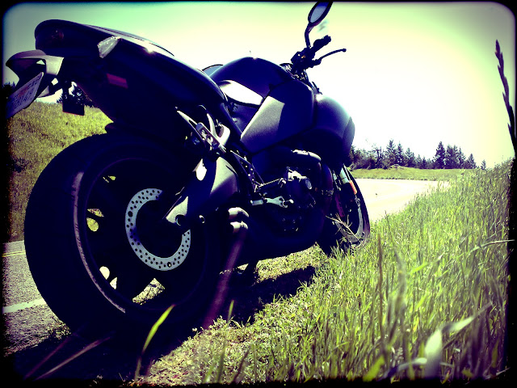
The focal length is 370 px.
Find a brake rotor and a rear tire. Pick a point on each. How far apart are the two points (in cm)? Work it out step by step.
Brake rotor: pixel (138, 242), depth ≈ 94.5 cm
Rear tire: pixel (109, 242), depth ≈ 93.9 cm
Offset in the image plane ≈ 7.3 cm
Depth offset = 94.5 - 93.9 = 0.6 cm
Straight-line distance = √(offset in the image plane² + depth offset²) = √(7.3² + 0.6²) = 7.3 cm
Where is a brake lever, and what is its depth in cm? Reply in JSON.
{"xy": [330, 53], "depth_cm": 186.8}
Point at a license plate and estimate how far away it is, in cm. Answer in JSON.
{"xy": [23, 96], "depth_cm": 86.0}
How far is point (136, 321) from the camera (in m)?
0.864
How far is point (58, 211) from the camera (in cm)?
82.2
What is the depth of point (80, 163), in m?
0.884
